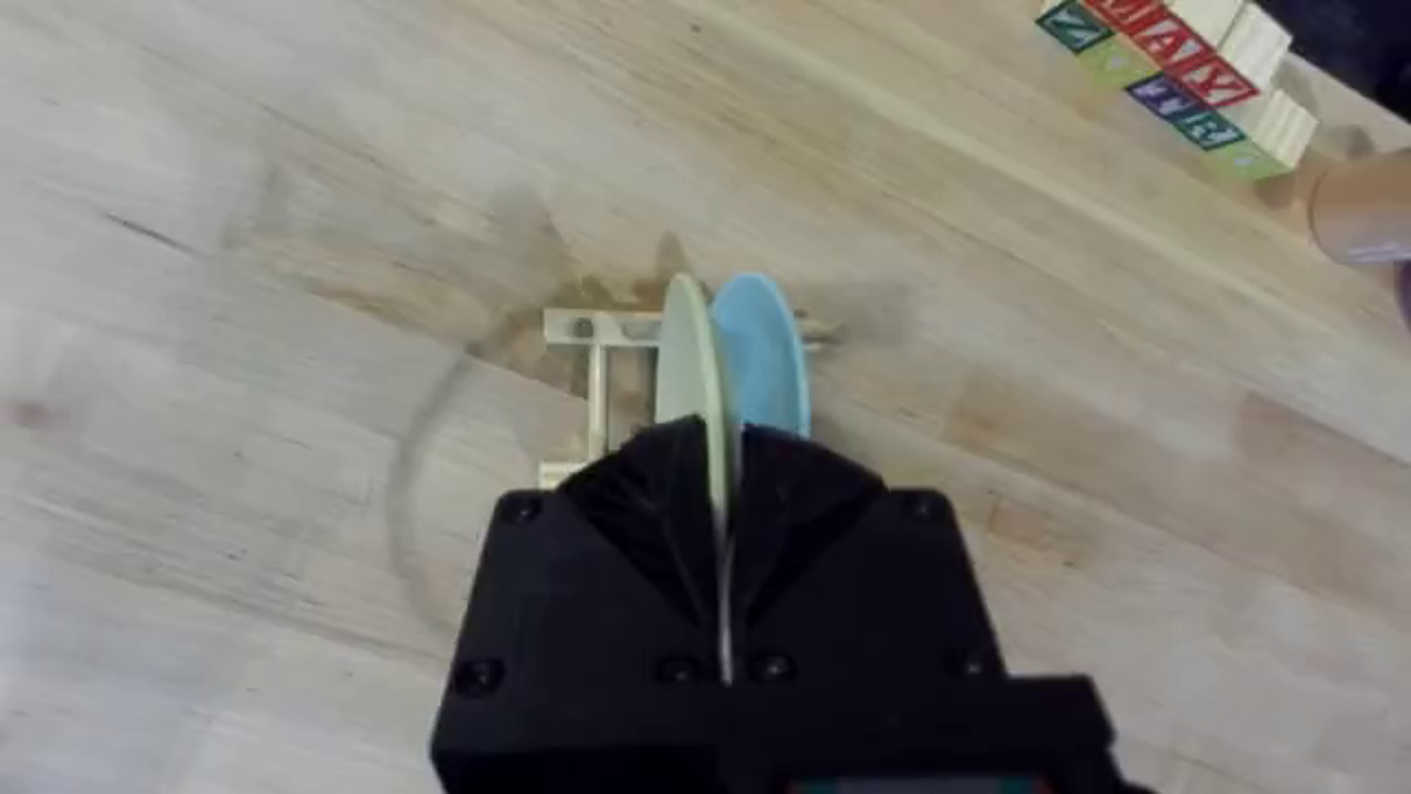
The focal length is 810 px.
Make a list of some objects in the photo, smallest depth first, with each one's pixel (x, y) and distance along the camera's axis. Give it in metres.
1. wooden letter block: [1255, 47]; 0.367 m
2. wooden letter block: [1173, 45]; 0.374 m
3. wooden letter block: [1218, 84]; 0.381 m
4. wooden letter block: [1116, 62]; 0.402 m
5. wooden letter block: [1162, 95]; 0.408 m
6. wooden letter block: [1211, 131]; 0.415 m
7. wooden letter block: [1242, 159]; 0.422 m
8. orange cup: [1359, 212]; 0.423 m

